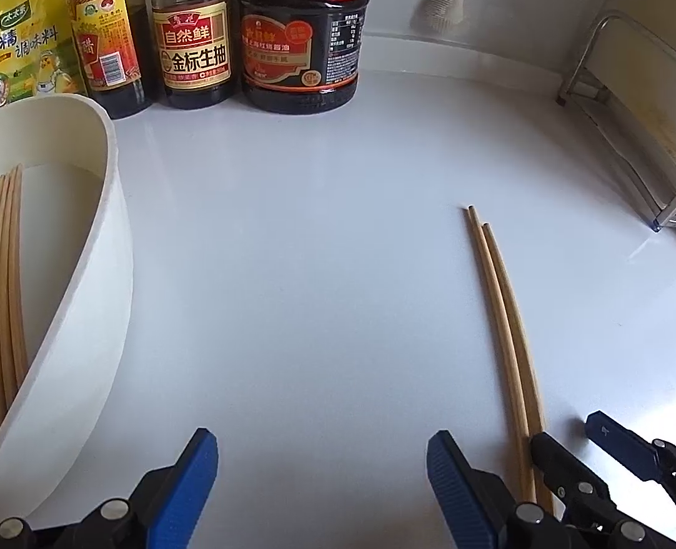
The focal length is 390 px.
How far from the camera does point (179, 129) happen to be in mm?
284

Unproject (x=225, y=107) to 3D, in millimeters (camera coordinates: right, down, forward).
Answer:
(-96, -151, 306)

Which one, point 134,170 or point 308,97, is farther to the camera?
point 308,97

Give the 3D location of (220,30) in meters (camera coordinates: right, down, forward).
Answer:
(-0.088, -0.199, 0.251)

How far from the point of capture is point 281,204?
0.24 metres

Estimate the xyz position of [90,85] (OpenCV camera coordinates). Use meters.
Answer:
(-0.214, -0.181, 0.261)

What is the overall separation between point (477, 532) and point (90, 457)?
172mm

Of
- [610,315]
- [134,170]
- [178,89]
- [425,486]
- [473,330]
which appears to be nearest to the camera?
[425,486]

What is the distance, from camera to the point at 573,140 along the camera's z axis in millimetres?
357

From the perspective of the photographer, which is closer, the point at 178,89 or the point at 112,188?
the point at 112,188

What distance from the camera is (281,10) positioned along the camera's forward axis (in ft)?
0.73

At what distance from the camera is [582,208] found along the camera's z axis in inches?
11.26

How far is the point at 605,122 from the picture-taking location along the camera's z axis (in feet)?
1.19

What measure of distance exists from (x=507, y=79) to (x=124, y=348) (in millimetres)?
474

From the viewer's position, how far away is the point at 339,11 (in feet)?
0.76

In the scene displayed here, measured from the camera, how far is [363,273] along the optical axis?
0.710 feet

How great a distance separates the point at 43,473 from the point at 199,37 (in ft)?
0.98

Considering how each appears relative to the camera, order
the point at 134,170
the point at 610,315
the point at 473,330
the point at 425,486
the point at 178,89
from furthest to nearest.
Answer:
the point at 178,89
the point at 134,170
the point at 610,315
the point at 473,330
the point at 425,486

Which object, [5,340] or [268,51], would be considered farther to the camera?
[268,51]

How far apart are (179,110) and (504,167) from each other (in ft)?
0.93

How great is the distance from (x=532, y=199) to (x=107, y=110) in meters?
0.37

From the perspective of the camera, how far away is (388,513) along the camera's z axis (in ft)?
0.47

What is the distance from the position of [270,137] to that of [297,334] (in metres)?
0.17
